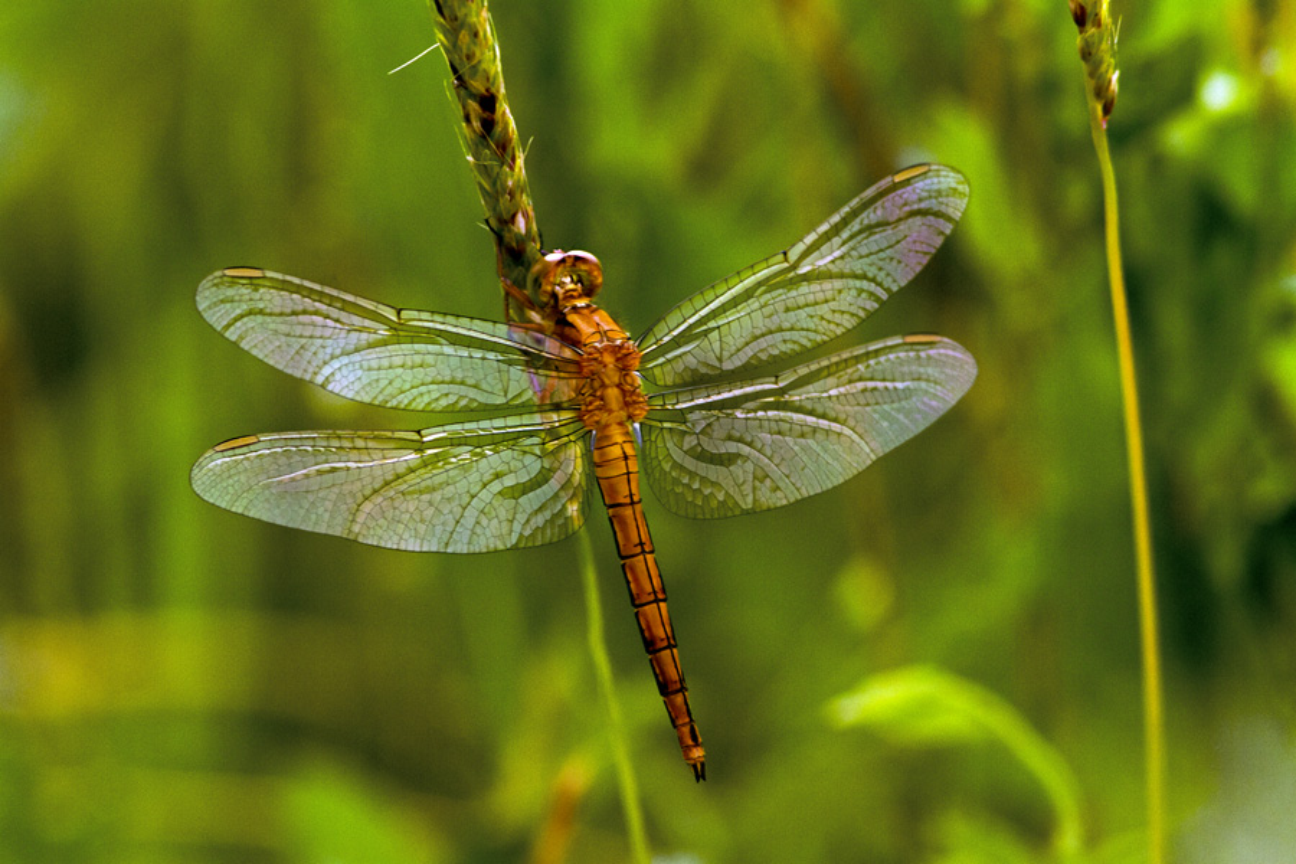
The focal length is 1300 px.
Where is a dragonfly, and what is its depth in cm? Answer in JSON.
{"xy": [599, 401], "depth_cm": 10.3}
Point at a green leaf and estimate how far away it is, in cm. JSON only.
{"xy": [962, 725], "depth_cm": 11.5}
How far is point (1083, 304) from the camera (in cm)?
13.9
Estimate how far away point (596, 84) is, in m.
0.145
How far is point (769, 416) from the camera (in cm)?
10.7
